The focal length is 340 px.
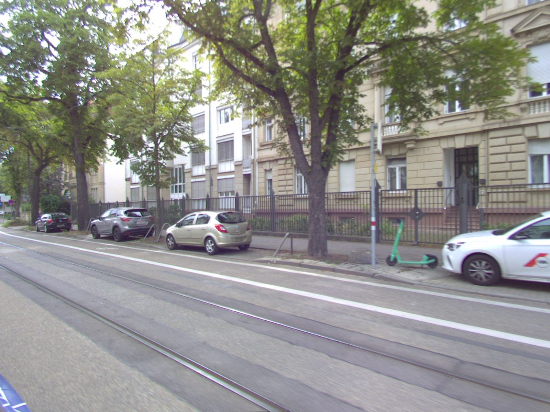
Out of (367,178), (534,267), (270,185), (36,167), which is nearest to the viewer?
(534,267)

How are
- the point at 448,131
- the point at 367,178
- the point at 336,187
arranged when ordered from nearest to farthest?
the point at 448,131, the point at 367,178, the point at 336,187

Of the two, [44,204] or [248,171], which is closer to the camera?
[248,171]

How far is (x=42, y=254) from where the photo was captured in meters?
11.5

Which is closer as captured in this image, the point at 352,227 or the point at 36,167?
the point at 352,227

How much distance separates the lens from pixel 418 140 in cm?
1775

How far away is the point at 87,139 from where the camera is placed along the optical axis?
23.1m

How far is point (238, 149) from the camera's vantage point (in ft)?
87.3

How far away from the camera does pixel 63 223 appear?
24922mm

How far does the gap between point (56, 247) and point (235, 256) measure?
26.4 ft

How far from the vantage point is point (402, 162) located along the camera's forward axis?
18.6m

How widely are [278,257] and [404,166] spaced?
11175 mm

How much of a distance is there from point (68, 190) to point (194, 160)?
25.9 meters

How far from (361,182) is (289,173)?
5.22 meters

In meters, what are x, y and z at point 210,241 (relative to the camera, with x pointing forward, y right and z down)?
(11.66, -2.20, 1.19)

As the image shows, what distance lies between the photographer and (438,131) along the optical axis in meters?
16.9

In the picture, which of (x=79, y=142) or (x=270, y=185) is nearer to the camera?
(x=79, y=142)

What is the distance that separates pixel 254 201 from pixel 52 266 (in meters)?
17.1

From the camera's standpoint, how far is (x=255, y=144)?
25455 millimetres

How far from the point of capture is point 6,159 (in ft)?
112

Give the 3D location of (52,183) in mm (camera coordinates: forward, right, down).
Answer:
(42455, -28143, -2731)

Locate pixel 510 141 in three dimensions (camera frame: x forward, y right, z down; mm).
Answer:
(15031, 10075, -2688)

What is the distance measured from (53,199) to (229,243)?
3787 centimetres
